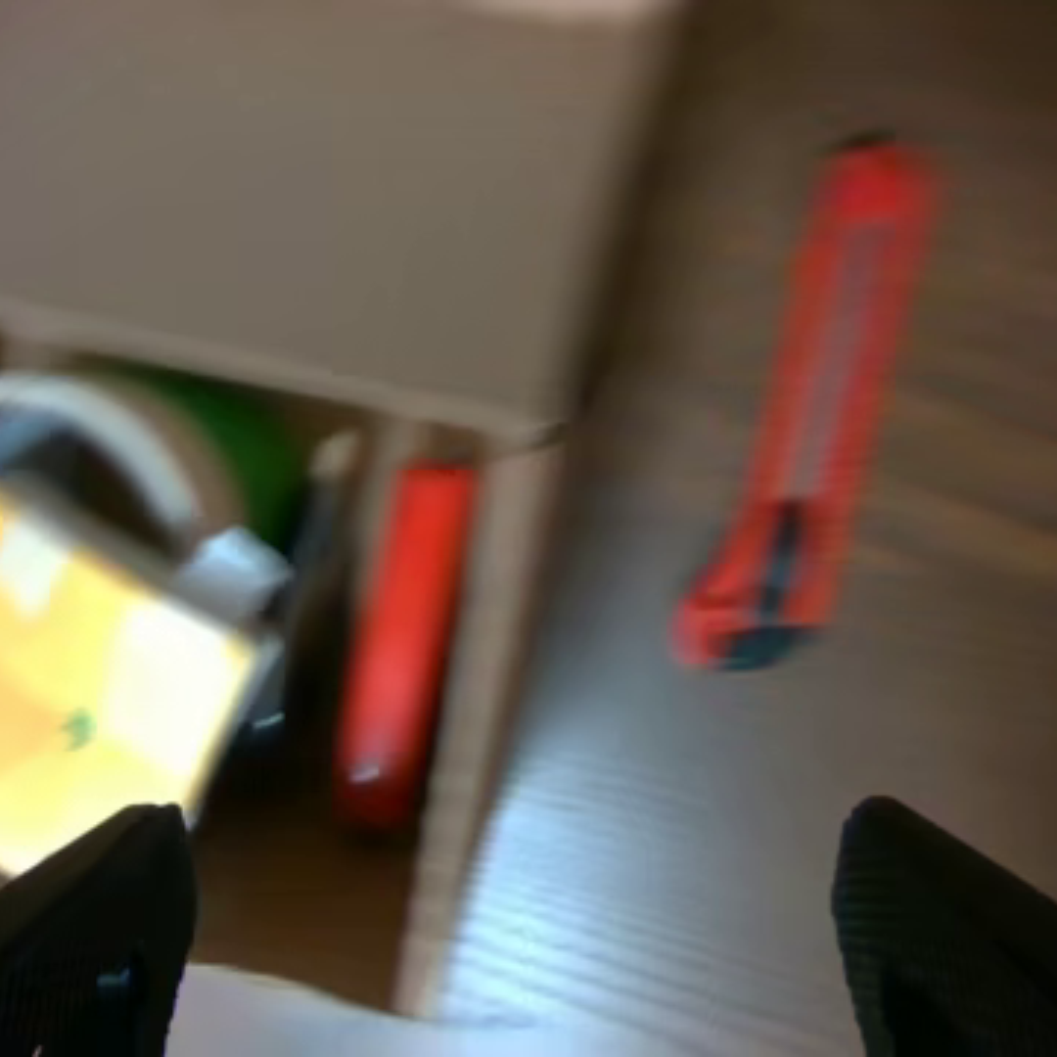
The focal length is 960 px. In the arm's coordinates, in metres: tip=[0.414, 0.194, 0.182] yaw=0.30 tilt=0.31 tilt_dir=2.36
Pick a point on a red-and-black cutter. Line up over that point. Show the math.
Red-and-black cutter: pixel (758, 600)
Where the gripper would land: (610, 540)
Gap right in the picture: about 0.043 m
Gap up in the picture: about -0.014 m
Picture right, in the arm's axes = (cos(yaw), sin(yaw)) = (cos(0.30), sin(0.30)) = (0.955, 0.296)
Picture up, in the arm's axes = (-sin(yaw), cos(yaw)) = (-0.296, 0.955)
Move = gap right * picture right + gap up * picture up = 0.043 * (0.955, 0.296) + (-0.014) * (-0.296, 0.955) = (0.045, -0.001) m
Target = tip + move = (0.414, 0.194) + (0.045, -0.001) = (0.459, 0.193) m
Distance to move = sqrt(0.045^2 + (-0.001)^2) = 0.045 m
Already lined up (within 0.02 m)? 0.045 >= 0.02, so no
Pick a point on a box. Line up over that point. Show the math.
Box: pixel (268, 195)
Where the gripper would land: (610, 540)
Gap right in the picture: about -0.074 m
Gap up in the picture: about 0.088 m
Picture right, in the arm's axes = (cos(yaw), sin(yaw)) = (cos(0.30), sin(0.30)) = (0.955, 0.296)
Picture up, in the arm's axes = (-sin(yaw), cos(yaw)) = (-0.296, 0.955)
Move = gap right * picture right + gap up * picture up = -0.074 * (0.955, 0.296) + 0.088 * (-0.296, 0.955) = (-0.097, 0.062) m
Target = tip + move = (0.414, 0.194) + (-0.097, 0.062) = (0.317, 0.256) m
Distance to move = sqrt((-0.097)^2 + 0.062^2) = 0.115 m
Already lined up (within 0.02 m)? 0.115 >= 0.02, so no
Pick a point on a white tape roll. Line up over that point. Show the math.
White tape roll: pixel (92, 409)
Where the gripper would land: (610, 540)
Gap right in the picture: about -0.117 m
Gap up in the picture: about 0.039 m
Picture right, in the arm's axes = (cos(yaw), sin(yaw)) = (cos(0.30), sin(0.30)) = (0.955, 0.296)
Picture up, in the arm's axes = (-sin(yaw), cos(yaw)) = (-0.296, 0.955)
Move = gap right * picture right + gap up * picture up = -0.117 * (0.955, 0.296) + 0.039 * (-0.296, 0.955) = (-0.123, 0.003) m
Target = tip + move = (0.414, 0.194) + (-0.123, 0.003) = (0.291, 0.197) m
Distance to move = sqrt((-0.123)^2 + 0.003^2) = 0.123 m
Already lined up (within 0.02 m)? 0.123 >= 0.02, so no
